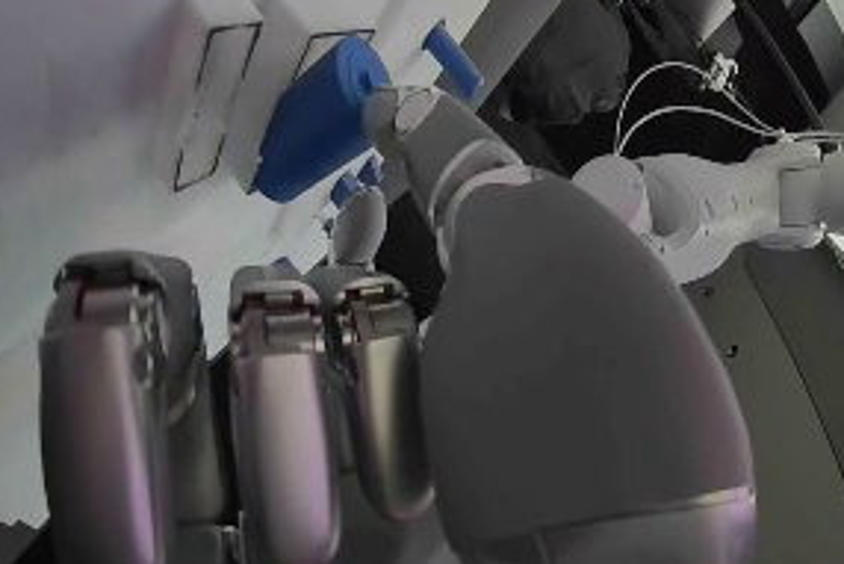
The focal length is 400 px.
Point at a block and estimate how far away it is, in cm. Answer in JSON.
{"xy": [320, 119], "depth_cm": 12.9}
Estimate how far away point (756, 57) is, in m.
2.29
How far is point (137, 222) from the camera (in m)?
0.12
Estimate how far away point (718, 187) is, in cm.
38.0
